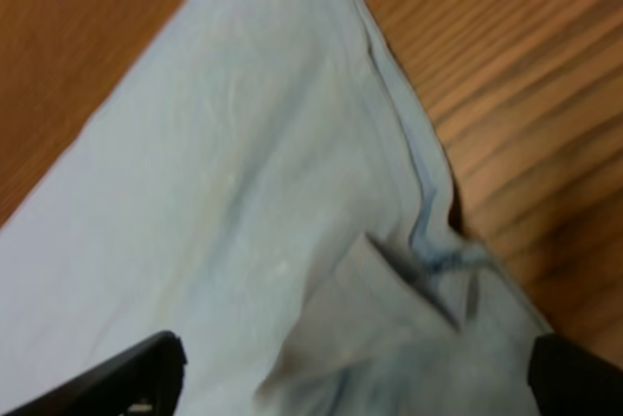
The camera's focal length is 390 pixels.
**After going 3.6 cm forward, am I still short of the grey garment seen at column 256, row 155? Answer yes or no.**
Yes

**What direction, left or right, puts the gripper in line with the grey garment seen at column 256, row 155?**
left

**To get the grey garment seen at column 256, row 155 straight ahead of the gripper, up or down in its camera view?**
up

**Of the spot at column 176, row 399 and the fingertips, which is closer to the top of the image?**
The fingertips

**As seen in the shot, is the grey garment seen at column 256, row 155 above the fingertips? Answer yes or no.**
Yes

